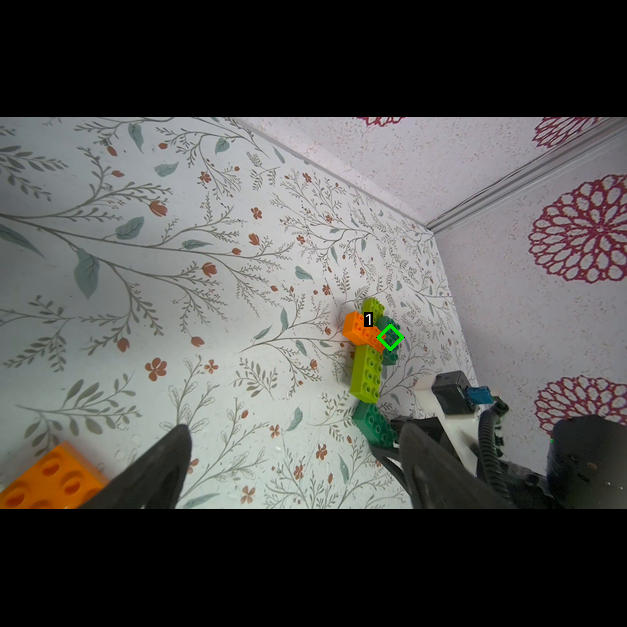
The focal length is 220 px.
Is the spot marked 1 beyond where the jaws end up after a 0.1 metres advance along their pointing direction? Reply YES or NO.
YES.
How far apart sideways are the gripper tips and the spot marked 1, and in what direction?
Roughly 0.139 metres right.
